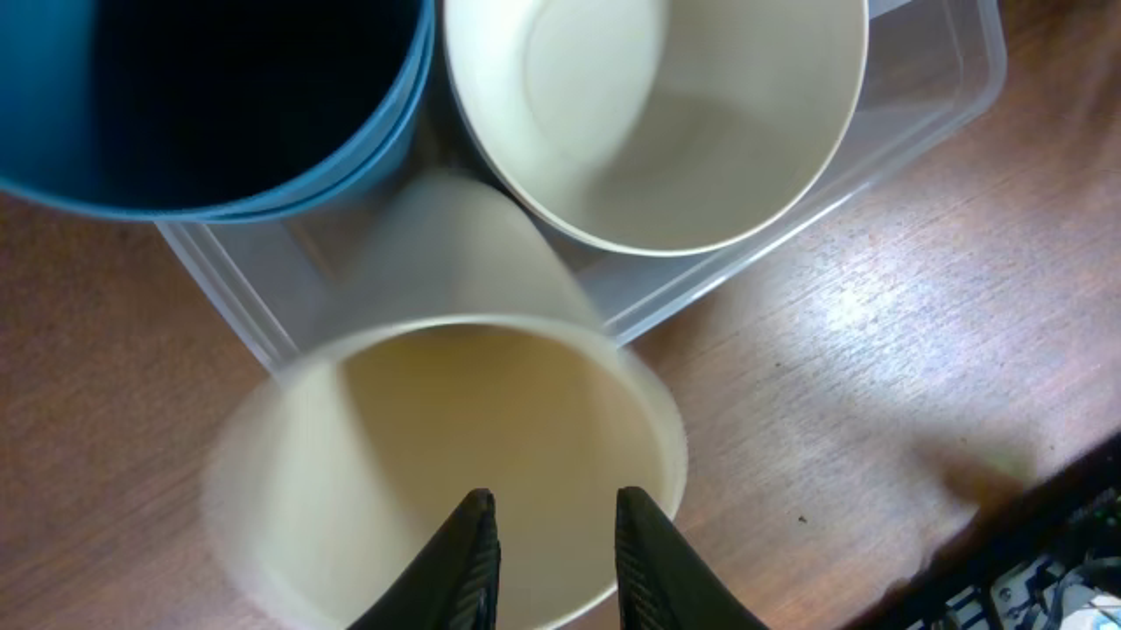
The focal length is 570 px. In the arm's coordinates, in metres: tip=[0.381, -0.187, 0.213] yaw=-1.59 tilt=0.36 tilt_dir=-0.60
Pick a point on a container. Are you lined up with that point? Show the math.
Container: at (270, 268)
Going straight down, the gripper lands at: (477, 314)
Error right in the image: about -0.104 m
Error up in the image: about 0.026 m
Image right, in the arm's axes = (cos(yaw), sin(yaw)) = (cos(-1.59), sin(-1.59)) = (-0.019, -1.000)
Image up, in the arm's axes = (-sin(yaw), cos(yaw)) = (1.000, -0.019)
Move = error right * image right + error up * image up = -0.104 * (-0.019, -1.000) + 0.026 * (1.000, -0.019) = (0.028, 0.104) m
Goal = tip + move = (0.381, -0.187) + (0.028, 0.104) = (0.409, -0.083) m
Distance to move = sqrt(0.028^2 + 0.104^2) = 0.108 m
Lined up (within 0.02 m)? 0.108 >= 0.02, so no
